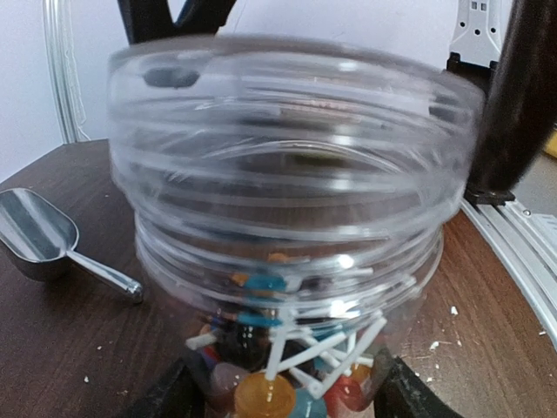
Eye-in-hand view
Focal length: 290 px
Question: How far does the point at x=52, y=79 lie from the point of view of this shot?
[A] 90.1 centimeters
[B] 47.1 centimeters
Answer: [B]

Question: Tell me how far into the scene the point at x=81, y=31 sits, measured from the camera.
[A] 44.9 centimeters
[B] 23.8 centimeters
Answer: [A]

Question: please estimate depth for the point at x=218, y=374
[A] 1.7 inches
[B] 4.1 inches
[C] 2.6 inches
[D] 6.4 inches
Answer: [C]

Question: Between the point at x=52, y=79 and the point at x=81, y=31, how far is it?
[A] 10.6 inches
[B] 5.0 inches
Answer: [B]

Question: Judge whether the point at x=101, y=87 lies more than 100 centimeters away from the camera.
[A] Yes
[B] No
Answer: [B]

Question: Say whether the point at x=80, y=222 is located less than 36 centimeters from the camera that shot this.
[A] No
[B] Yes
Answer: [B]

